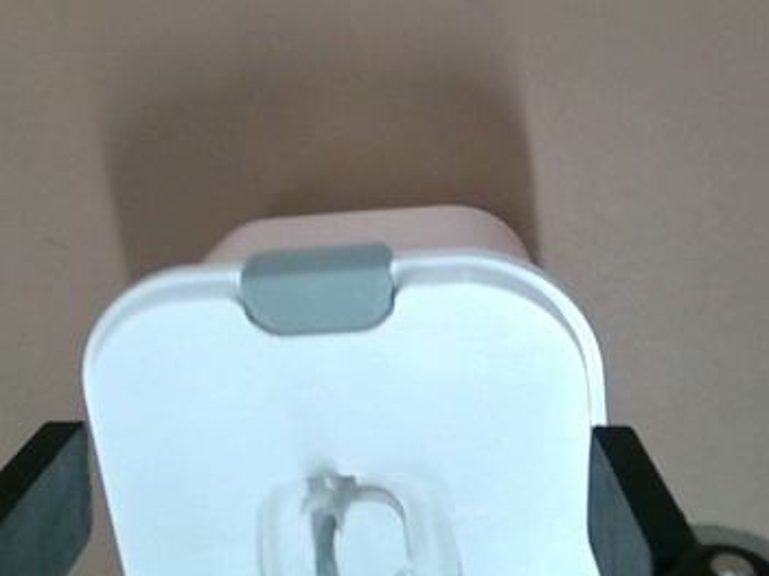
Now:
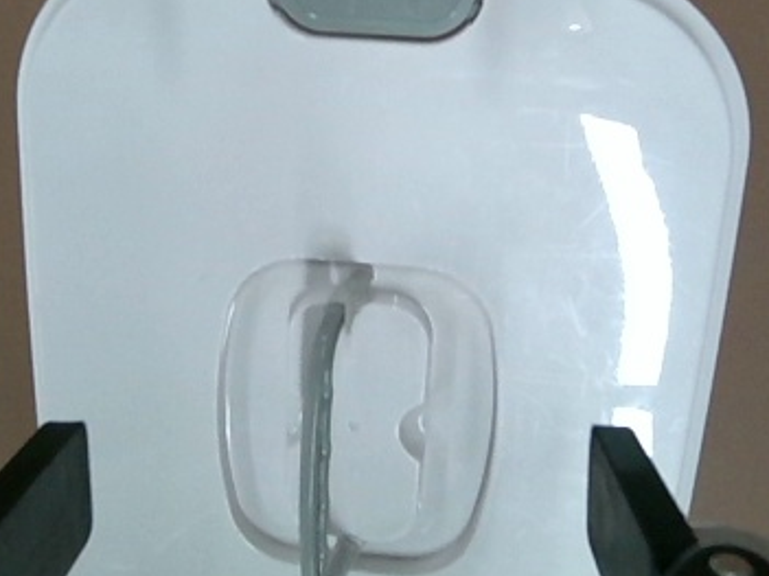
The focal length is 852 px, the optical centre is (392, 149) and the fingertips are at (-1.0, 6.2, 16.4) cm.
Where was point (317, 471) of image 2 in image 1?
out of view
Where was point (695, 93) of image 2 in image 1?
[552, 339]
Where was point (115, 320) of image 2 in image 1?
[178, 538]
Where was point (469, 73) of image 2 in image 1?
[396, 346]
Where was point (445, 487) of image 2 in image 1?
out of view
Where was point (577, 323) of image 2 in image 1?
[503, 497]
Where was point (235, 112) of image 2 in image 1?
[238, 390]
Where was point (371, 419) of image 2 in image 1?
out of view
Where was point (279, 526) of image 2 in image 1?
out of view
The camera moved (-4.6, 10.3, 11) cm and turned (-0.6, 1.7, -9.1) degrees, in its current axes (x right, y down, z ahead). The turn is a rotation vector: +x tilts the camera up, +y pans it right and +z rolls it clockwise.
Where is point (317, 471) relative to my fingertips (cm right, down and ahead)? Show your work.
Same point in image 1: out of view, so can't triangulate
Estimated depth ≈ 28.4 cm
Right of the camera = (x - centre x) × depth / focal length = (317 - 392) × 28.4 / 852 = -2.5 cm
Down from the camera = (y - centre y) × depth / focal length = (471 - 149) × 28.4 / 852 = 10.7 cm
Offset = (right, down, depth) - fingertips = (-2.5, 10.7, 28.4) - (-1.0, 6.2, 16.4) = (-1.5, 4.5, 12.0) cm
Would closing now pinch that exact spot? no
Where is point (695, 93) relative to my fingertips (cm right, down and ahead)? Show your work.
Same point in image 1: (552, 339)
Lens distortion: small
Corrected for the turn = (552, 339) rotated by (0.6, -1.7, 9.1) degrees = (495, 350)
Shift in y = 350 - 93 = 257 px
Pixels from centre = 350 - 149 = 201 px
Depth = (focal length × move down - pixels from centre × move ahead) / shift = (852 × 10.3 - 201 × 11) / 257 = (8775.6 - 2211) / 257 = 6564.6 / 257 = 25.5 cm
Right of the camera = (x - centre x) × depth / focal length = (695 - 392) × 25.5 / 852 = 9.1 cm
Down from the camera = (y - centre y) × depth / focal length = (93 - 149) × 25.5 / 852 = -1.7 cm
Offset = (right, down, depth) - fingertips = (9.1, -1.7, 25.5) - (-1.0, 6.2, 16.4) = (10.1, -7.9, 9.1) cm
Would closing now pinch that exact spot? no
